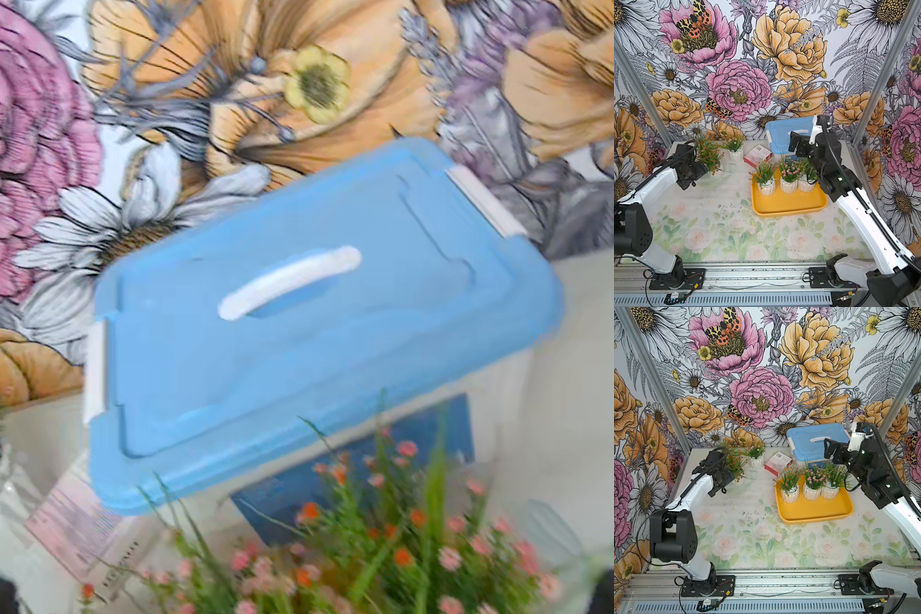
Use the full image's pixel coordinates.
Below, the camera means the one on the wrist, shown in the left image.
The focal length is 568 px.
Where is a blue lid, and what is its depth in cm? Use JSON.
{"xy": [317, 317], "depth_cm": 39.0}
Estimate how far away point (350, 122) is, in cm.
53.8
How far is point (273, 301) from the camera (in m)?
0.41
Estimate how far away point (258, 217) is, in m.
0.49
